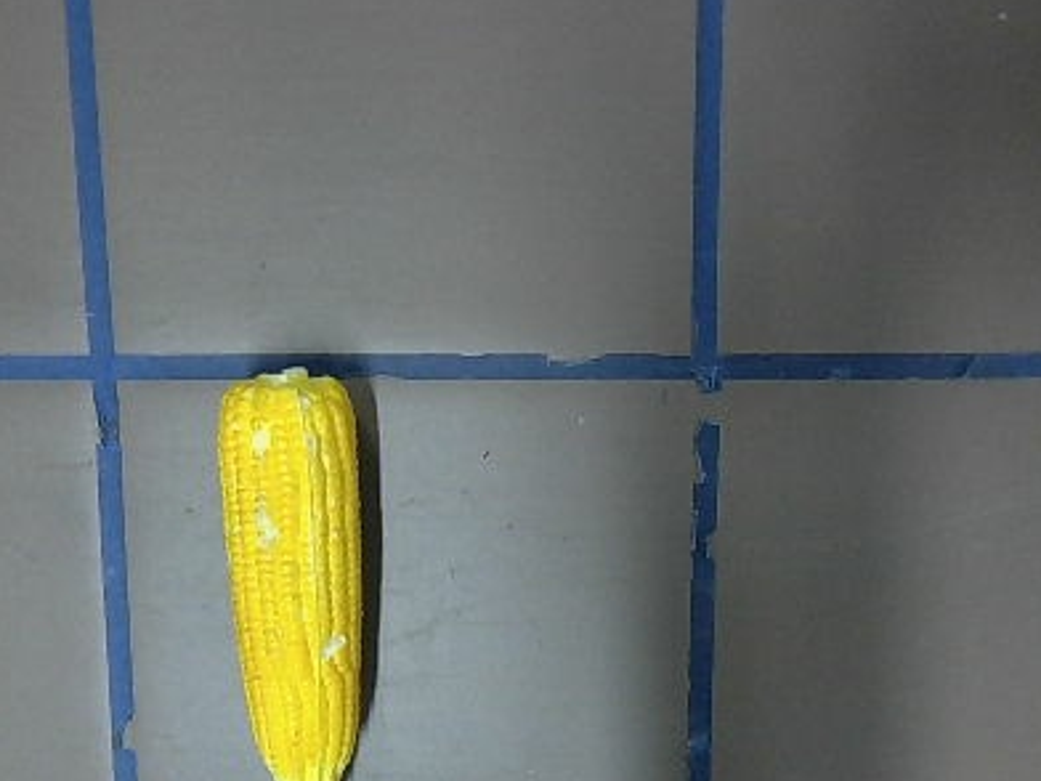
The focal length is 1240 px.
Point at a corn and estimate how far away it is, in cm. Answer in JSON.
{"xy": [296, 601], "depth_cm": 39.8}
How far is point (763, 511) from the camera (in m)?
0.431
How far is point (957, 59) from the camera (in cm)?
39.7
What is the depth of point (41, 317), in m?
0.419
